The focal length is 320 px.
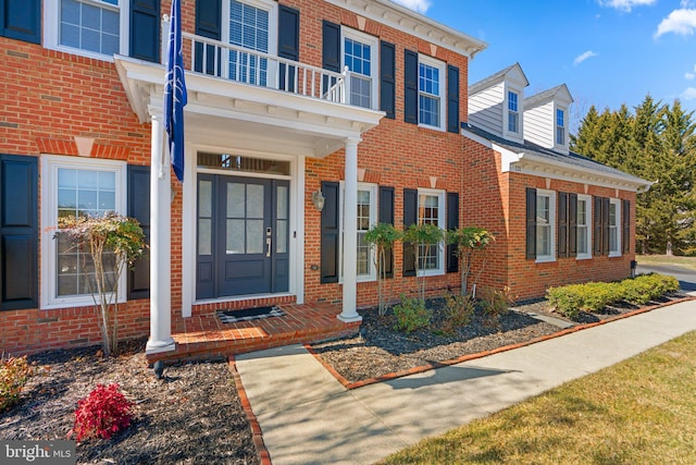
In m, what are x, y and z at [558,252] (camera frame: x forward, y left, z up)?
(8.52, -5.64, -0.53)

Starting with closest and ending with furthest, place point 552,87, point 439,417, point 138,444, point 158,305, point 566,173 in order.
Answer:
point 138,444, point 439,417, point 158,305, point 566,173, point 552,87

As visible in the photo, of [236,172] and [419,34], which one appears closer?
[236,172]

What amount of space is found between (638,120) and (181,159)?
29941 millimetres

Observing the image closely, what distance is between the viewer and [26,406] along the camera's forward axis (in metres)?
3.01

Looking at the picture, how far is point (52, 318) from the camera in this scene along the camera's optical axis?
4270 millimetres

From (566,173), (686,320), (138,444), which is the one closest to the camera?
(138,444)

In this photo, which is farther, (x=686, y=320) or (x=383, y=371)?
(x=686, y=320)

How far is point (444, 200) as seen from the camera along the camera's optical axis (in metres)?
8.08

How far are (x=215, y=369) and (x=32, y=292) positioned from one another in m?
2.71

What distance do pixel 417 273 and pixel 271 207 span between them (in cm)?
365

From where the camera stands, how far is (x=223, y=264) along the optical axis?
5645 millimetres

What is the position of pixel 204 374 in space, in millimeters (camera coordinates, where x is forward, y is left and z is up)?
(3695, 1663, -1644)

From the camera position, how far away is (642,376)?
396cm

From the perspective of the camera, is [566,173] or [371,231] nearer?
[371,231]

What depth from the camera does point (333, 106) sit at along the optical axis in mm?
4762

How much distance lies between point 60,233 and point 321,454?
446cm

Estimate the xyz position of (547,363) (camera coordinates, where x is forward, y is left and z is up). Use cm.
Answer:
(438, -275, -180)

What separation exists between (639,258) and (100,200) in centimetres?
2607

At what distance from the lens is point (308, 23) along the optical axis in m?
6.18

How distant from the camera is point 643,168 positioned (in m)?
20.8

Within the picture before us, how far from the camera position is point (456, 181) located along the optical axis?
8.24m

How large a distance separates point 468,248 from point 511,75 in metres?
5.28
